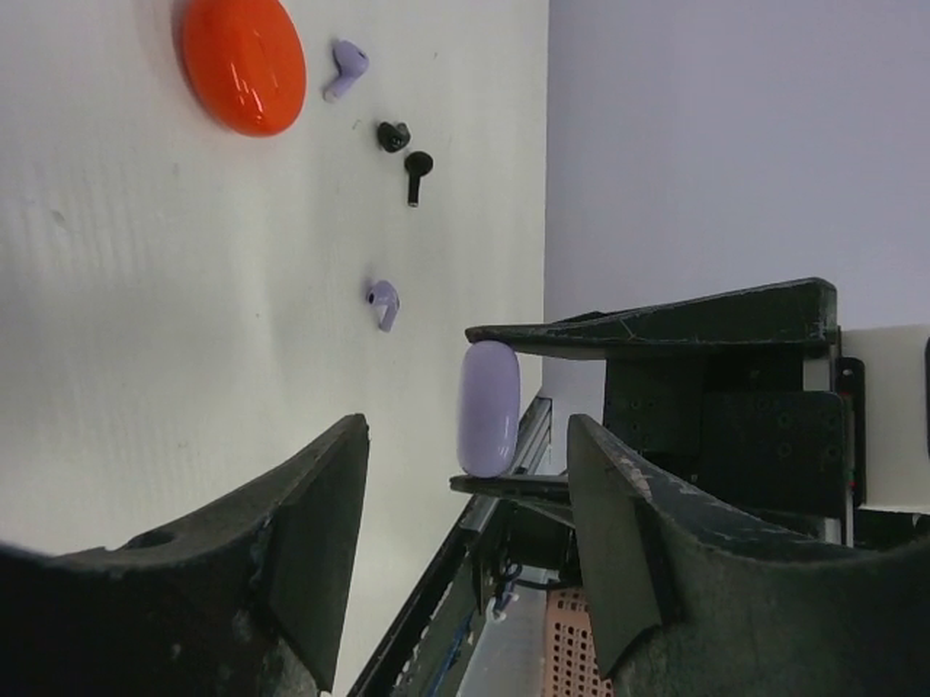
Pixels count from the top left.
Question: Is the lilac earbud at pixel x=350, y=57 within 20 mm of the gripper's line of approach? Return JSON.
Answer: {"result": false}

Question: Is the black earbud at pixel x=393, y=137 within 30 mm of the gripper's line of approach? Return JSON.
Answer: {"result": false}

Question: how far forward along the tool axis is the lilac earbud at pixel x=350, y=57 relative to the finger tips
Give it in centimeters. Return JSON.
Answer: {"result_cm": 18.7}

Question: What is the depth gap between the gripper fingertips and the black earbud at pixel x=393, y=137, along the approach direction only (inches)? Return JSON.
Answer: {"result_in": 7.9}

